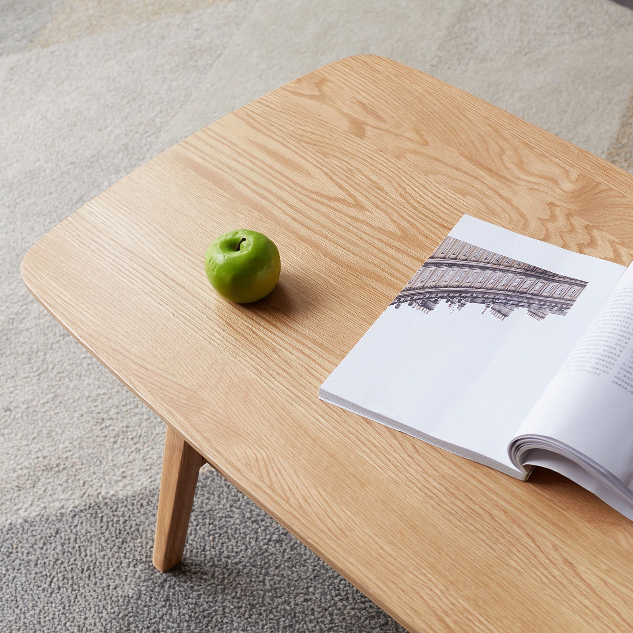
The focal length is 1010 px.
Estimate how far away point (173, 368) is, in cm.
97.4
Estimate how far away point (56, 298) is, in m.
1.030
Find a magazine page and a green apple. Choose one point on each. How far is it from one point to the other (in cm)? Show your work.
Magazine page: pixel (473, 340), depth ≈ 98.4 cm
Green apple: pixel (242, 266), depth ≈ 97.8 cm
Difference across the image ≈ 23.6 cm
Depth difference = 98.4 − 97.8 = 0.6 cm
Total distance = √(difference across the image² + depth difference²) = √(23.6² + 0.6²) = 23.6 cm
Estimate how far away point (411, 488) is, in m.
0.893
